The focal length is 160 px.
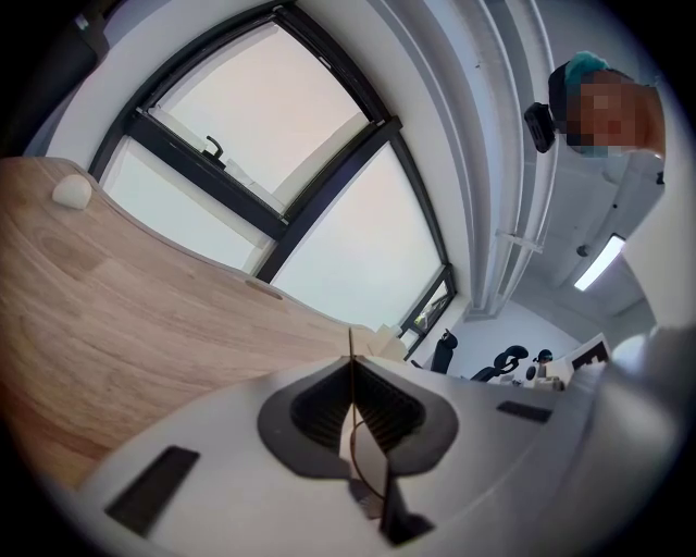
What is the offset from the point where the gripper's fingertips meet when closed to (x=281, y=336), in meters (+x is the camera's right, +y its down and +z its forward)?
(-0.139, 0.058, 0.185)

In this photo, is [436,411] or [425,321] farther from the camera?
[425,321]

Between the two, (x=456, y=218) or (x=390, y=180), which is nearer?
(x=390, y=180)

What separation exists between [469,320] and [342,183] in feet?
12.370

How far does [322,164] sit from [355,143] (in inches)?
7.78

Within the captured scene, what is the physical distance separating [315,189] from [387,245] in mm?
691

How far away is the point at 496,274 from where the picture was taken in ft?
5.297

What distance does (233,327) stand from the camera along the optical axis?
0.219 m

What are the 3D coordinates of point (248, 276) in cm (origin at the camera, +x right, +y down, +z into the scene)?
(-28.1, -0.6, 41.8)

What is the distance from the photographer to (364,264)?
1145mm

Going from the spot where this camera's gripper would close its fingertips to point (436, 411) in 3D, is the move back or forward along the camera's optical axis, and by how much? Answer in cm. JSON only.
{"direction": "back", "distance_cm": 6.6}

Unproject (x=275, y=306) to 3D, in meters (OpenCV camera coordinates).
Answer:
(-0.185, 0.069, 0.391)

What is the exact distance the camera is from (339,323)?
2.107 feet

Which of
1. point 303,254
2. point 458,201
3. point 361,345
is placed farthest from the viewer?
point 458,201

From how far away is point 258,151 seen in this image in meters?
0.529

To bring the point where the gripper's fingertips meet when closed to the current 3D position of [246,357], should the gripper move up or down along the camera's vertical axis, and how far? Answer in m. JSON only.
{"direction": "down", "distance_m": 0.054}

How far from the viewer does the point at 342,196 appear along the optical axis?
835 mm

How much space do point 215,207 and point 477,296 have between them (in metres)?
3.501

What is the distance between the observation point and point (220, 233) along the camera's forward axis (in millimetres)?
578

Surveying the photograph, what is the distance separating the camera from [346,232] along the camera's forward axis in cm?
95.2

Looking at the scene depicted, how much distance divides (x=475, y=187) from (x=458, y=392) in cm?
147.0

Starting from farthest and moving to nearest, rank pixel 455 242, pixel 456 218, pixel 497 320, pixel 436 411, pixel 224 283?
pixel 497 320, pixel 455 242, pixel 456 218, pixel 224 283, pixel 436 411

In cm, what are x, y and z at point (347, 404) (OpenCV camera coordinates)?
(-0.1, 7.9, 8.9)

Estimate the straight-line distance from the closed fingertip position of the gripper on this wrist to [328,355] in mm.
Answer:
282

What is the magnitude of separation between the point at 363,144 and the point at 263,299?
81.6cm

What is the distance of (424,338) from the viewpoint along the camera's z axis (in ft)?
8.086
